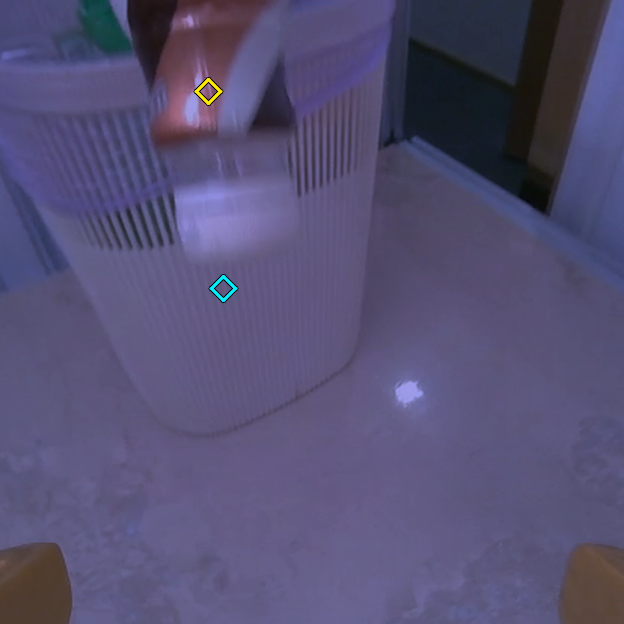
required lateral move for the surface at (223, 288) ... left
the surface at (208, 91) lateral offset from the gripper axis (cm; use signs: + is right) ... -2.5
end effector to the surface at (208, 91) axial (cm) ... 7.8
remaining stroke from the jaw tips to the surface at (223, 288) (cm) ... 28.1
